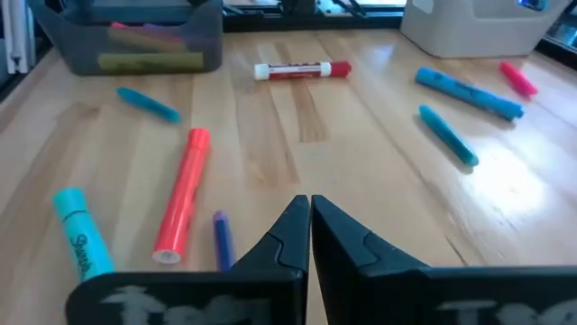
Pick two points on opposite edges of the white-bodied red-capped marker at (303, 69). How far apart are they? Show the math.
Physical size ≈ 12.0 cm
Opposite edges: (254, 72), (350, 68)
Apparent size = √((350 - 254)² + (72 - 68)²) = 96 px
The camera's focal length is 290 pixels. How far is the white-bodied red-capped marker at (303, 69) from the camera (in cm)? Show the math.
Distance from the camera = focal length · physical size / apparent size = 290 · 12.0 / 96 = 36.2 cm
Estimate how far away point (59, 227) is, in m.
0.196
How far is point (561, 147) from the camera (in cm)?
28.6
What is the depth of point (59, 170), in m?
0.233
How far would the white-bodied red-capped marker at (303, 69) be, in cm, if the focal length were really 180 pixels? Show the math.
Distance from the camera = focal length · physical size / apparent size = 180 · 12.0 / 96 = 22.5 cm
